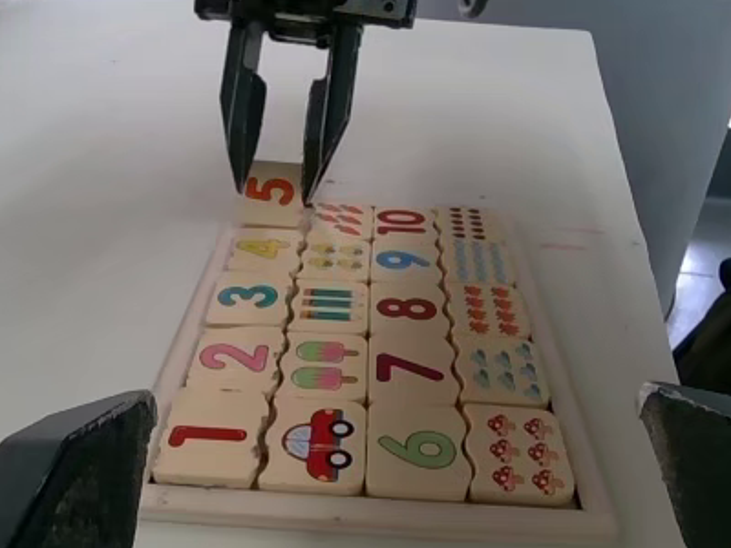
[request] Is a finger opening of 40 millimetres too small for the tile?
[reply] Nope.
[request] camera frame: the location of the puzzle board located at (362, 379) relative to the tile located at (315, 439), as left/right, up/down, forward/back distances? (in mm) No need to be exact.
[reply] 14 right, 15 up, 24 forward
